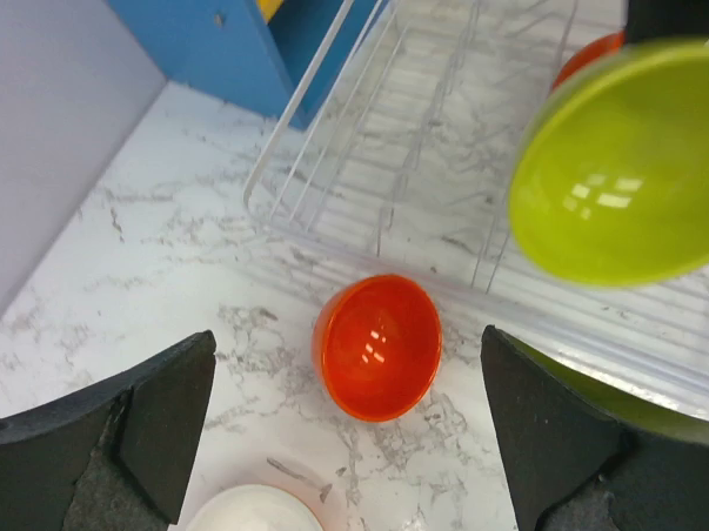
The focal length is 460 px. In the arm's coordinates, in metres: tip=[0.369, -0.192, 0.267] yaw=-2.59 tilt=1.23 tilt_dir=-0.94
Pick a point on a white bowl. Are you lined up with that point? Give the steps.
White bowl: at (249, 523)
Going straight down, the gripper lands at: (415, 402)
Gap right in the image: about -0.139 m
Gap up in the image: about -0.092 m
Image right, in the arm's axes = (cos(yaw), sin(yaw)) = (cos(-2.59), sin(-2.59)) = (-0.852, -0.524)
Image up, in the arm's axes = (-sin(yaw), cos(yaw)) = (0.524, -0.852)
Move = gap right * image right + gap up * image up = -0.139 * (-0.852, -0.524) + (-0.092) * (0.524, -0.852) = (0.070, 0.151) m
Target = tip + move = (0.369, -0.192) + (0.070, 0.151) = (0.439, -0.041) m
Distance to move = sqrt(0.070^2 + 0.151^2) = 0.166 m
Lined up (within 0.02 m)? 0.166 >= 0.02, so no
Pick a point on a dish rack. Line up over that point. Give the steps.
Dish rack: at (394, 182)
Going straight down, the gripper lands at: (415, 402)
Gap right in the image: about -0.012 m
Gap up in the image: about 0.211 m
Image right, in the arm's axes = (cos(yaw), sin(yaw)) = (cos(-2.59), sin(-2.59)) = (-0.852, -0.524)
Image up, in the arm's axes = (-sin(yaw), cos(yaw)) = (0.524, -0.852)
Move = gap right * image right + gap up * image up = -0.012 * (-0.852, -0.524) + 0.211 * (0.524, -0.852) = (0.121, -0.173) m
Target = tip + move = (0.369, -0.192) + (0.121, -0.173) = (0.490, -0.365) m
Distance to move = sqrt(0.121^2 + (-0.173)^2) = 0.211 m
Lined up before the move (within 0.02 m)? 0.211 >= 0.02, so no
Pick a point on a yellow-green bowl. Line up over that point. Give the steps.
Yellow-green bowl: at (616, 188)
Going straight down, the gripper lands at: (415, 402)
Gap right in the image: about 0.117 m
Gap up in the image: about 0.084 m
Image right, in the arm's axes = (cos(yaw), sin(yaw)) = (cos(-2.59), sin(-2.59)) = (-0.852, -0.524)
Image up, in the arm's axes = (-sin(yaw), cos(yaw)) = (0.524, -0.852)
Move = gap right * image right + gap up * image up = 0.117 * (-0.852, -0.524) + 0.084 * (0.524, -0.852) = (-0.056, -0.133) m
Target = tip + move = (0.369, -0.192) + (-0.056, -0.133) = (0.313, -0.325) m
Distance to move = sqrt((-0.056)^2 + (-0.133)^2) = 0.144 m
Lined up before the move (within 0.02 m)? 0.144 >= 0.02, so no
